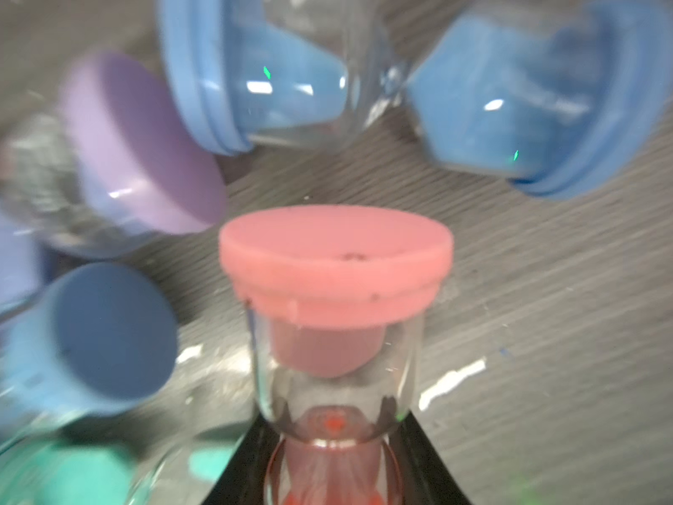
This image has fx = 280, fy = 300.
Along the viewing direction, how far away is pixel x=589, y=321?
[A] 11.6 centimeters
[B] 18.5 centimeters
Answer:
[A]
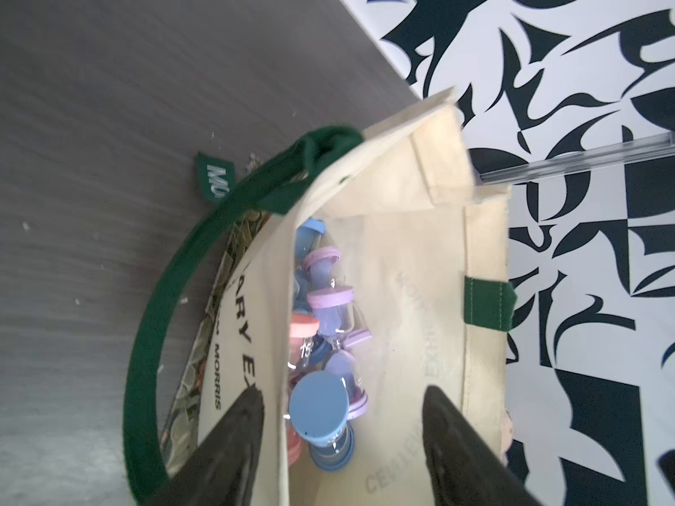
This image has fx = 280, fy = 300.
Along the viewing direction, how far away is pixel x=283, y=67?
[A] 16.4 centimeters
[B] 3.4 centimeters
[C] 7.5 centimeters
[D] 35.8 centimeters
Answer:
[D]
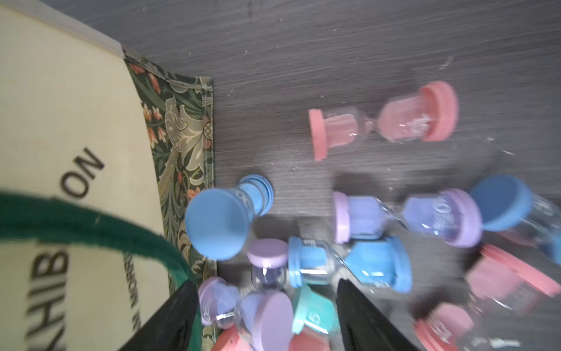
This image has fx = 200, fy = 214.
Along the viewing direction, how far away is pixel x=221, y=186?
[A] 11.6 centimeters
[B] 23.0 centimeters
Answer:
[B]
